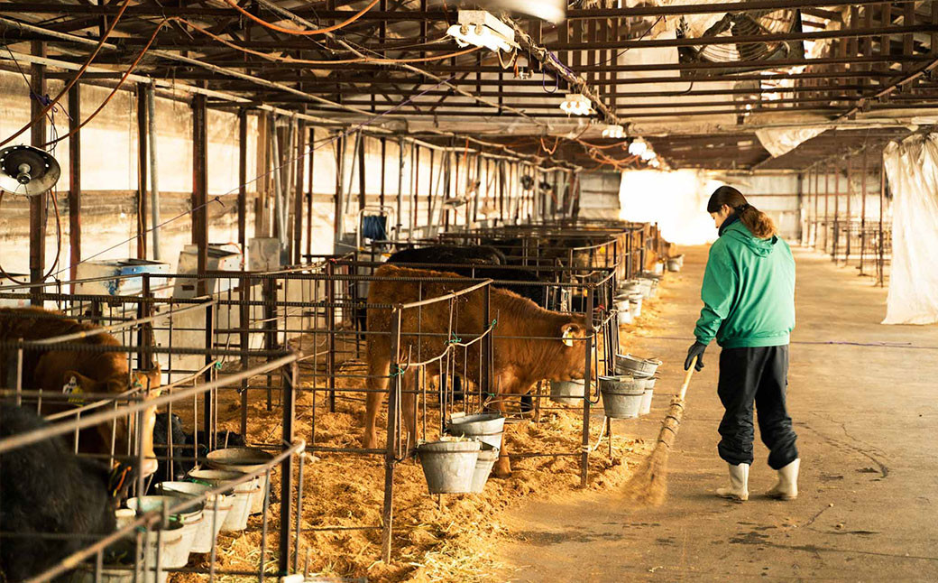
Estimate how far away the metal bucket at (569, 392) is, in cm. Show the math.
Endpoints: (549, 393), (584, 393)
True span: about 32.1 cm
Span in pixels = 584 - 549 = 35 px
Focal length: about 930 px
Depth = focal length * true span / span in pixels = 930 * 32.1 / 35 = 852.9 cm
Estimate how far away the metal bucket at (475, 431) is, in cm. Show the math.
Endpoints: (450, 416), (502, 433)
True span: about 36.0 cm
Span in pixels = sqrt((502 - 450)^2 + (433 - 416)^2) = 55 px
Depth = focal length * true span / span in pixels = 930 * 36.0 / 55 = 608.7 cm
